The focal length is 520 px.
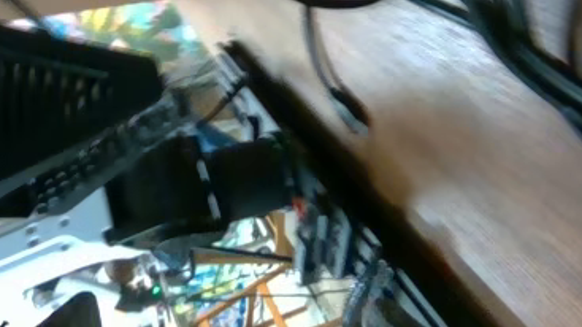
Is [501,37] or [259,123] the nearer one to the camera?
[501,37]

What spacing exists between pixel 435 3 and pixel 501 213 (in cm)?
11.2

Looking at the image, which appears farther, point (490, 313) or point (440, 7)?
point (490, 313)

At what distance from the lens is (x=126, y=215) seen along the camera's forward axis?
0.353 m

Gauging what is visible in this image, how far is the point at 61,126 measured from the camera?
150 millimetres

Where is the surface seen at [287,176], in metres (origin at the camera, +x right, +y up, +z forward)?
(-0.004, -0.010, 0.412)

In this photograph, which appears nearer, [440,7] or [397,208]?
[440,7]

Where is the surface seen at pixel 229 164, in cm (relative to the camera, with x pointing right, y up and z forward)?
(-4.9, 0.0, 39.9)

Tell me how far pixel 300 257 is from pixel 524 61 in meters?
0.233

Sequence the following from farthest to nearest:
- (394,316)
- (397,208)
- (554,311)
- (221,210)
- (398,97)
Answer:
(221,210) → (397,208) → (398,97) → (554,311) → (394,316)

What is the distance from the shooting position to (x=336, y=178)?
1.351ft

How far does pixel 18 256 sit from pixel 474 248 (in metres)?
0.305

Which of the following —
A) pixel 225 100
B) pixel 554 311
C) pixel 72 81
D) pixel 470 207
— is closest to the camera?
pixel 72 81

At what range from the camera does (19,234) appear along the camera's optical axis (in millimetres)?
361

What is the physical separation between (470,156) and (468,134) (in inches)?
0.47

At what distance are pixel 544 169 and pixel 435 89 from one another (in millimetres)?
74

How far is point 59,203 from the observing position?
0.205m

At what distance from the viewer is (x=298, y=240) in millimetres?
400

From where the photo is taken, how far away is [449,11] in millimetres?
265

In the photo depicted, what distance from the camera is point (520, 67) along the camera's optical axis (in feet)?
0.737

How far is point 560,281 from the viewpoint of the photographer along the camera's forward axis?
24.6cm

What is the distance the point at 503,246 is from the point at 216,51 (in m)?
0.440

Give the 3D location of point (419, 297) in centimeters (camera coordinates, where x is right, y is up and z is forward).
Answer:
(7.5, -7.8, 31.8)
